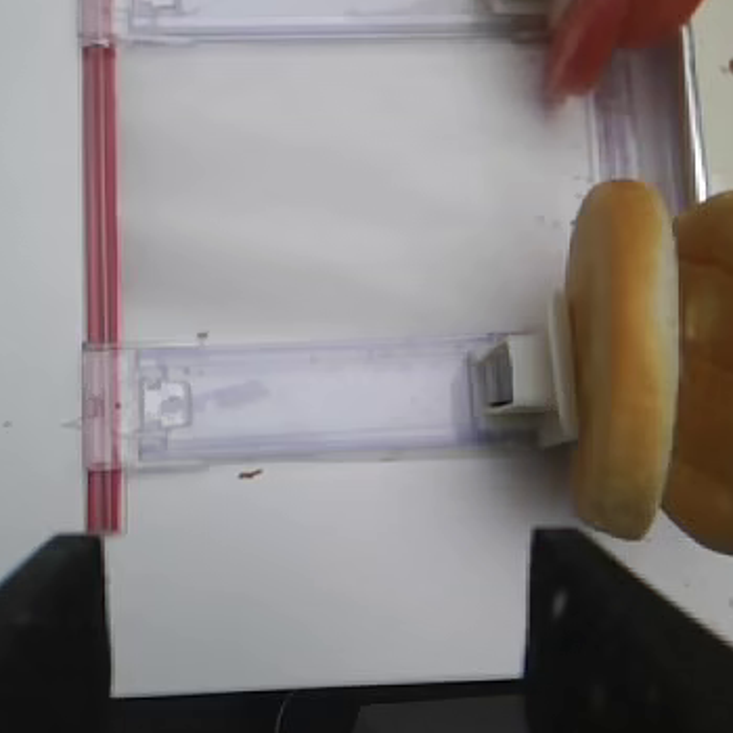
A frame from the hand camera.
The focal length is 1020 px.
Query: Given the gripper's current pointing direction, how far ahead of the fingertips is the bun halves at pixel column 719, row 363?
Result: around 140 mm
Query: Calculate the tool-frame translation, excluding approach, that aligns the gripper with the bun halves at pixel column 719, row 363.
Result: right: 104 mm, down: 24 mm
